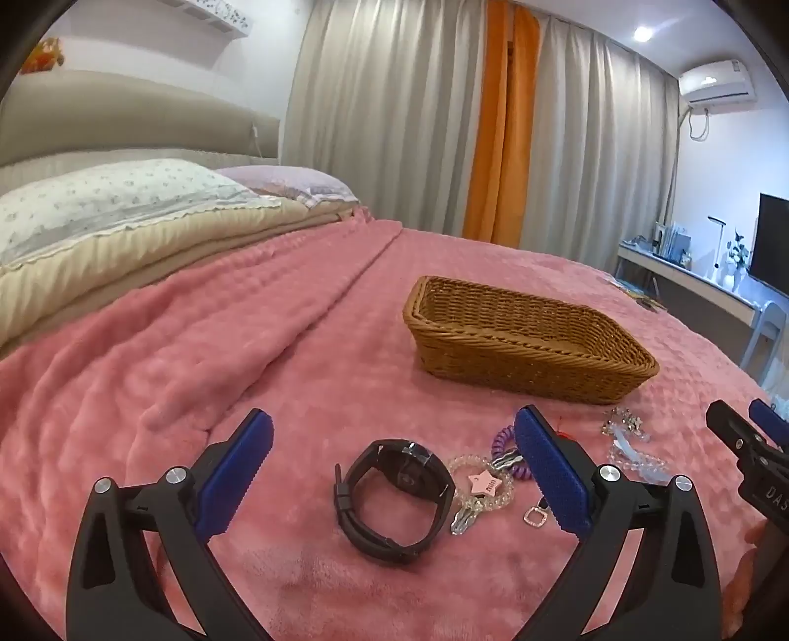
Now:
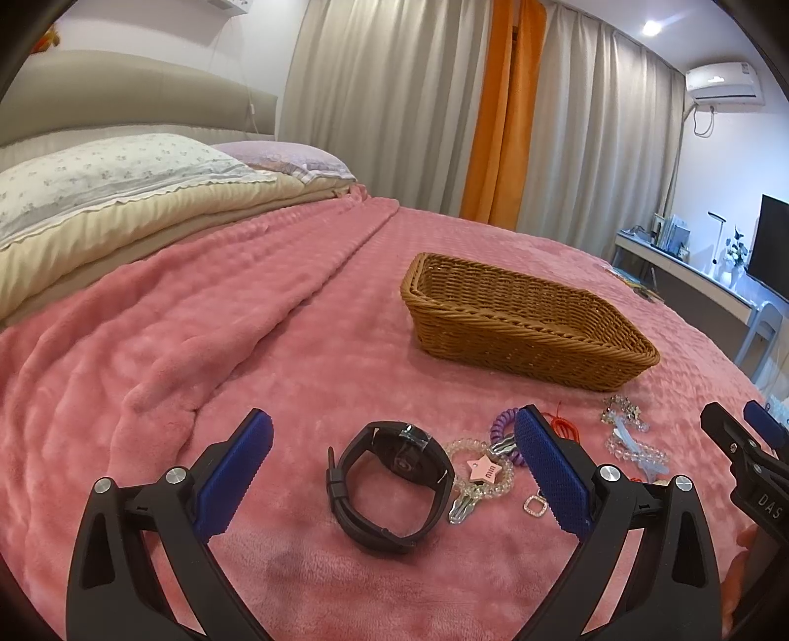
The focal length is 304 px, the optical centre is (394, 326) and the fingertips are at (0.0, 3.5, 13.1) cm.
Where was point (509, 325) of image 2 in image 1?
[508, 345]
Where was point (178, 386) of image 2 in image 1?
[191, 407]
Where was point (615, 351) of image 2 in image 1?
[613, 365]
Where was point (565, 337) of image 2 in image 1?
[563, 354]
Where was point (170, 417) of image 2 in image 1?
[184, 436]
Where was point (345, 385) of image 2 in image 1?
[352, 406]
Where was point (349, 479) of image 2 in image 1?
[355, 493]
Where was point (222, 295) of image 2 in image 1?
[231, 319]
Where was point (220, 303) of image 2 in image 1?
[230, 327]
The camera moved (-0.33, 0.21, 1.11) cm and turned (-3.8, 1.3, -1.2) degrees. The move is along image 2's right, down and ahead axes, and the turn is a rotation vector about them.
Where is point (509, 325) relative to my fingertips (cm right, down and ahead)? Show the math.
Match in image 1: (508, 345)
Lens distortion: small
With the camera's turn undone = (508, 345) rotated by (3.8, -1.3, 1.2) degrees = (500, 327)
Shift in x = 500 - 509 = -9 px, too small to triangulate
Depth: about 23.2 cm
Right of the camera: about 9.3 cm
Down from the camera: about -0.1 cm
From the fingertips = (right, down, depth) - fingertips = (9.3, -0.1, 23.2) - (0.0, 3.5, 13.1) = (9.3, -3.6, 10.1) cm
Between the fingers? no
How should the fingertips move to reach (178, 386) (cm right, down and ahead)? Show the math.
Match in image 1: (191, 407)
Lens distortion: too large to triangulate
Depth: about 16.0 cm
Right of the camera: about -14.1 cm
Down from the camera: about 3.9 cm
From the fingertips = (right, down, depth) - fingertips = (-14.1, 3.9, 16.0) - (0.0, 3.5, 13.1) = (-14.1, 0.4, 2.9) cm
Between the fingers? no
